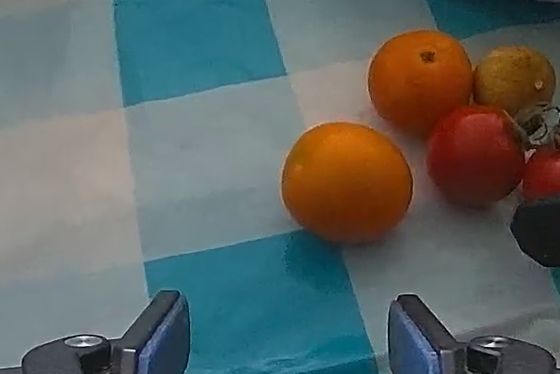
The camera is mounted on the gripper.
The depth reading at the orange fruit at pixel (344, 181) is 17.2 cm.
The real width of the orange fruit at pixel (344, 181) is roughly 3.3 cm.
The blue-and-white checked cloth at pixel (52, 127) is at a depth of 21.5 cm.
